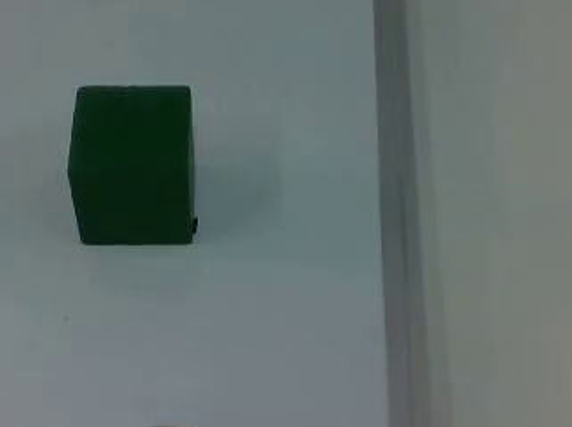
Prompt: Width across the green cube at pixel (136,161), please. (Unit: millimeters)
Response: 49

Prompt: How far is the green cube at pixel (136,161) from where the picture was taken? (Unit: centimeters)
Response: 43.1

